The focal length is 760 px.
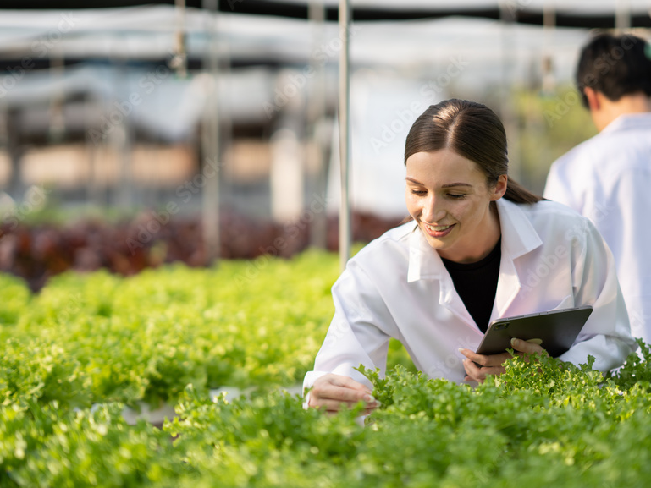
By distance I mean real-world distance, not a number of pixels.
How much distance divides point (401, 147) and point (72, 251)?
709 cm

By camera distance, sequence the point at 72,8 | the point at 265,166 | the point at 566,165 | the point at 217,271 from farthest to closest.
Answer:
the point at 265,166
the point at 217,271
the point at 72,8
the point at 566,165

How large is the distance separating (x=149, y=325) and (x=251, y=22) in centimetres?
662

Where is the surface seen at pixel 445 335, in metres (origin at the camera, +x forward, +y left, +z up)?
(2.34, -0.37, -0.28)

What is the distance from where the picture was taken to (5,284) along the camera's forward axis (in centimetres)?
514

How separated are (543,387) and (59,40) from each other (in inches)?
388

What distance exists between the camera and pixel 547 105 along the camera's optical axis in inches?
667

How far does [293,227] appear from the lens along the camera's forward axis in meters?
8.48

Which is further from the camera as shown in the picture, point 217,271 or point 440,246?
point 217,271

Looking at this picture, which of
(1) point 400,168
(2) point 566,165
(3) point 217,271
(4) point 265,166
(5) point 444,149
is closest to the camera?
(5) point 444,149

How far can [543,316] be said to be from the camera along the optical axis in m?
1.98

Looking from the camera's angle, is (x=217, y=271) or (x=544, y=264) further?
(x=217, y=271)

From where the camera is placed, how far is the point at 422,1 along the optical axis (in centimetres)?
846

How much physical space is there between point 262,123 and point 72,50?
7.06 m

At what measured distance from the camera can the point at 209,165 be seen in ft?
22.6

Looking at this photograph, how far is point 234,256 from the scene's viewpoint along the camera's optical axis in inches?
306

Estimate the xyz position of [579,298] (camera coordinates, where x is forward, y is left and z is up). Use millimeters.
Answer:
(2342, -793, -172)

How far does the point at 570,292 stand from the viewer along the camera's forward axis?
7.54 ft

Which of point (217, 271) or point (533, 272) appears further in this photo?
point (217, 271)

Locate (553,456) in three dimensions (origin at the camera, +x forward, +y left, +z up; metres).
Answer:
(1.55, -0.47, -0.44)

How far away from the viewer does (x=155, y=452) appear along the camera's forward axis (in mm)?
1708

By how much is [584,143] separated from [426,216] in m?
1.46

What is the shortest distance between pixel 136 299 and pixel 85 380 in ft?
6.08
